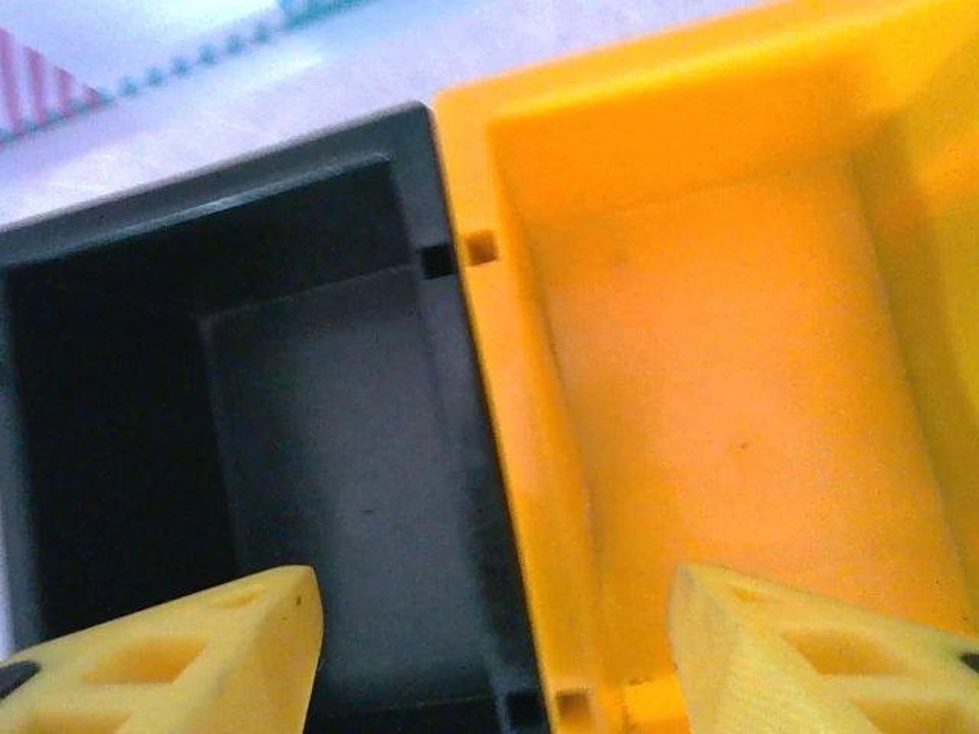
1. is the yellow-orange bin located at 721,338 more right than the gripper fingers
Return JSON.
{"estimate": true}
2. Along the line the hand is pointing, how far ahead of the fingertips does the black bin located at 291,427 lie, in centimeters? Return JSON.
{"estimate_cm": 10.8}
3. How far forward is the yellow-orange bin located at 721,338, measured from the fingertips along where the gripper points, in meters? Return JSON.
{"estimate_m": 0.102}
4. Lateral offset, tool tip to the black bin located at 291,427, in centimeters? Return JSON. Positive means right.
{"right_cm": -6.8}
